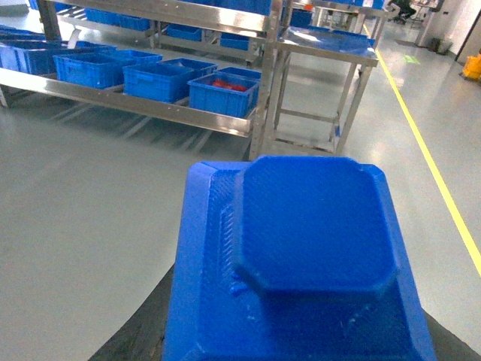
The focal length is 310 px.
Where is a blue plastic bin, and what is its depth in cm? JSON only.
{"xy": [209, 98], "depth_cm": 175.1}
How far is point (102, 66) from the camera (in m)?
1.823
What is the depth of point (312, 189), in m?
0.061
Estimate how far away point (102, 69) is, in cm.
183.0
